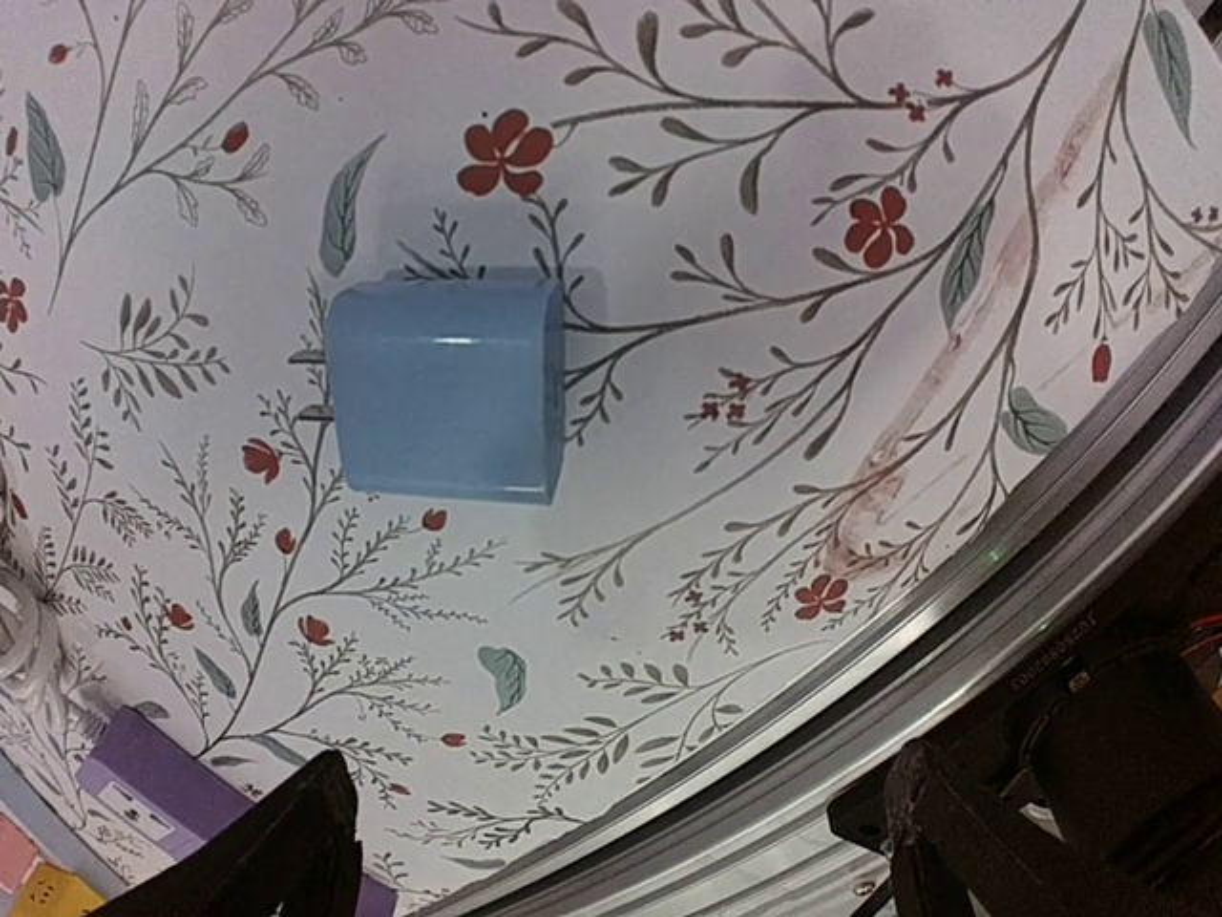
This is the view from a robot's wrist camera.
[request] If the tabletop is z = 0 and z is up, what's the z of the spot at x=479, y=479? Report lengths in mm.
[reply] 27 mm.
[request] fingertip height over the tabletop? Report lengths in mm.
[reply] 71 mm.
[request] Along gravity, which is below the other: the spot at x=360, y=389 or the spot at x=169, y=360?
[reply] The spot at x=169, y=360.
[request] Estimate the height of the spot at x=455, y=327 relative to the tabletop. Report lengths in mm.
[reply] 27 mm.
